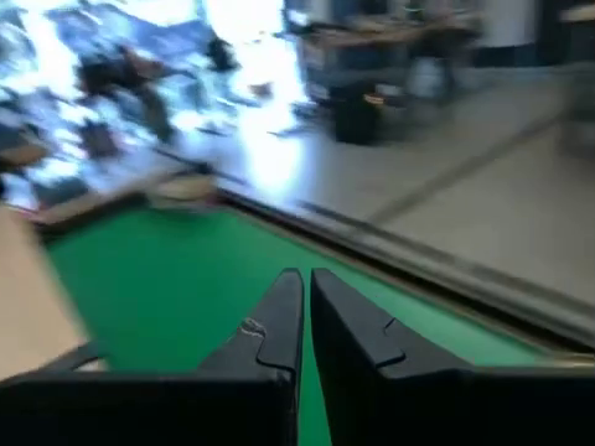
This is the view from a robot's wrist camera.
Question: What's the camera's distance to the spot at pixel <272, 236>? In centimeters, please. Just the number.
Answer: 55.9

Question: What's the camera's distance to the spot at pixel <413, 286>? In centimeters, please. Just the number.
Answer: 42.1

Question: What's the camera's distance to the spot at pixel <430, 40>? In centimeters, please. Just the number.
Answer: 343.2

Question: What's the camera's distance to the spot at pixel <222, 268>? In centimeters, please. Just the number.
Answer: 50.8

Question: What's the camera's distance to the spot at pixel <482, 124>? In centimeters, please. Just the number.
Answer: 314.2

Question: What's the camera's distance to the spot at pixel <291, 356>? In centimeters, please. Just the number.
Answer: 6.3

